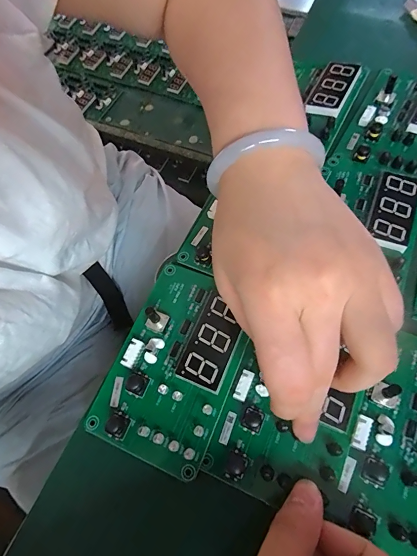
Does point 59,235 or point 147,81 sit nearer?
point 59,235

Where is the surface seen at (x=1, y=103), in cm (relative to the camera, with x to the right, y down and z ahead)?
(-12.8, -10.7, 21.8)

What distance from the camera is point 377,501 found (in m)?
0.190

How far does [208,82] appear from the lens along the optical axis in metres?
0.212

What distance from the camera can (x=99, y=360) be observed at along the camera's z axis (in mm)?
425

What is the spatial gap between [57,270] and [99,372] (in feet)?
0.539

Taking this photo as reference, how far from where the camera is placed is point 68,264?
1.029 ft

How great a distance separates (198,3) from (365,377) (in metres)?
0.239

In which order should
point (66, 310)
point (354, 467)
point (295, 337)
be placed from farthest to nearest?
point (66, 310) → point (354, 467) → point (295, 337)

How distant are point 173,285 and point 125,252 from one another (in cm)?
20.8

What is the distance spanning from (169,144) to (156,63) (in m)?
0.276

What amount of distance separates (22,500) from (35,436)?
0.070 m

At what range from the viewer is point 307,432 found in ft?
0.616

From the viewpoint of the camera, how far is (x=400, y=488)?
191 mm

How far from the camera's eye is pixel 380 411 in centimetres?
20.7

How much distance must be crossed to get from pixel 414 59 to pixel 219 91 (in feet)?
0.916

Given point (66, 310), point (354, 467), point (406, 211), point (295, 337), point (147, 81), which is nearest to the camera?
point (295, 337)

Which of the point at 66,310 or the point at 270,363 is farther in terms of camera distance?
the point at 66,310

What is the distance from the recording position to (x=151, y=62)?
87.4 centimetres

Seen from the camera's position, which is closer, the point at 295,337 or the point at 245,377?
the point at 295,337

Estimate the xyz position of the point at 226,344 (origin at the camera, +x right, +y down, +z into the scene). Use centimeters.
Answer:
(1.1, 4.1, 22.0)

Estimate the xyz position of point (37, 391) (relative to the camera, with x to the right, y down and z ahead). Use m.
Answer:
(-0.193, 0.128, 0.400)

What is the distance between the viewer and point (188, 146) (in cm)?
77.1
